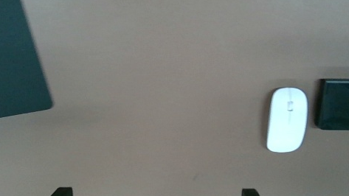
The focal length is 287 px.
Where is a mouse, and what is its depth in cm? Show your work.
Position in the image: (286, 119)
Edge pixels: (284, 152), (291, 88)
Apparent size = √((291 − 284)² + (152 − 88)²) = 64 px
True size ≈ 11.0 cm
Depth = focal length × true size / apparent size = 287 × 11.0 / 64 = 49.3 cm
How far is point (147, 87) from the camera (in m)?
0.463
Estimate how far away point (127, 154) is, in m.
0.497
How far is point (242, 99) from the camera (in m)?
0.468
